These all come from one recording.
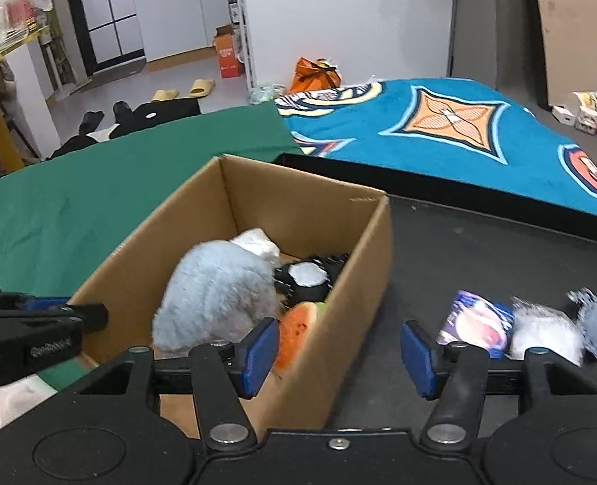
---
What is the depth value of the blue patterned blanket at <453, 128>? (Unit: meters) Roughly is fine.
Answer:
0.50
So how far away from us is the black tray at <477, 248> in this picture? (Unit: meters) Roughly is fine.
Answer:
0.33
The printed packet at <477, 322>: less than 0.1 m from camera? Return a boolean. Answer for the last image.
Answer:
False
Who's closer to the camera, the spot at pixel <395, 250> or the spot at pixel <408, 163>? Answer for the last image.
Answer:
spot at pixel <395, 250>
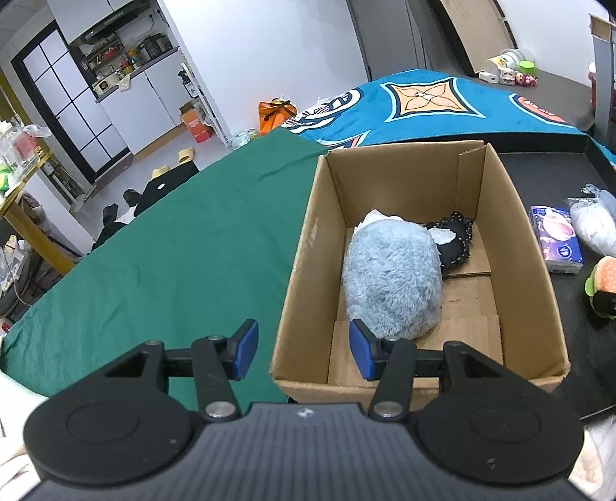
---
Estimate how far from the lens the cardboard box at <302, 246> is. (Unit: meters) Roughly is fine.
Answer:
0.18
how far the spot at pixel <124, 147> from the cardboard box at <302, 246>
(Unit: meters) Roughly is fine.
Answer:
3.19
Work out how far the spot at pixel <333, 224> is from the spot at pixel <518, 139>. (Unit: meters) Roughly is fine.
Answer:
0.30
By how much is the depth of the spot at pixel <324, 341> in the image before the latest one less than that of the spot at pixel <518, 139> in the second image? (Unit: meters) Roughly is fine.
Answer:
0.09
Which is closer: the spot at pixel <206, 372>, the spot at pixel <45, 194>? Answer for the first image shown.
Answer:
spot at pixel <206, 372>
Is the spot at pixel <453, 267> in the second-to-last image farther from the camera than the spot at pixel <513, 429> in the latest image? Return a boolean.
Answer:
True
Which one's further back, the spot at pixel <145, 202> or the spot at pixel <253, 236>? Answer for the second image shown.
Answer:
spot at pixel <145, 202>
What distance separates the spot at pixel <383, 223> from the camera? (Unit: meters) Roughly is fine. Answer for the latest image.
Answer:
0.20
